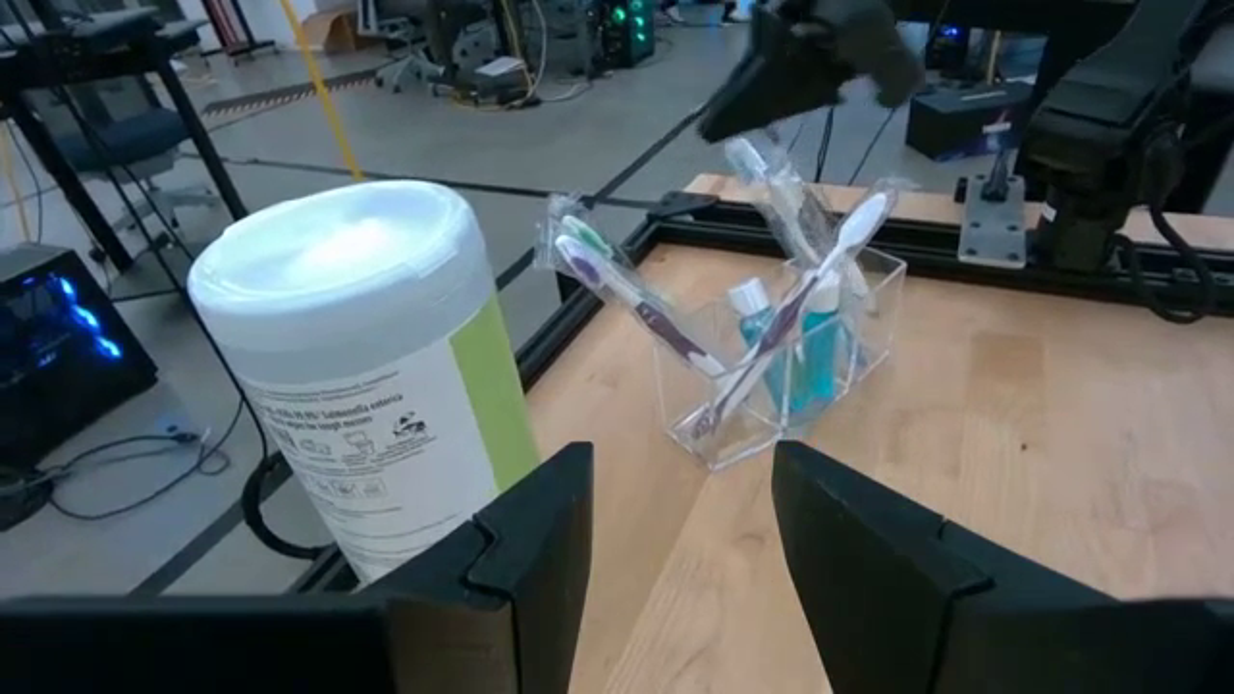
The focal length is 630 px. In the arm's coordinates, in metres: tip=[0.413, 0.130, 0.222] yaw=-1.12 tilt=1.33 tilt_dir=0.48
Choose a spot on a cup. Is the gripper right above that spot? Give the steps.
Cup: pixel (810, 367)
Going straight down, the gripper lands: below the image
Offset right in the image ~ 0.096 m
Offset up in the image ~ 0.257 m
Image right, in the arm's axes = (cos(yaw), sin(yaw)) = (cos(-1.12), sin(-1.12)) = (0.436, -0.900)
Image up, in the arm's axes = (-sin(yaw), cos(yaw)) = (0.900, 0.436)
Move = offset right * image right + offset up * image up = 0.096 * (0.436, -0.900) + 0.257 * (0.900, 0.436) = (0.273, 0.026) m
New position = tip + move = (0.413, 0.130) + (0.273, 0.026) = (0.686, 0.156) m
Length of the move = sqrt(0.273**2 + 0.026**2) = 0.274 m
Lined up (within 0.02 m)? 0.274 >= 0.02, so no
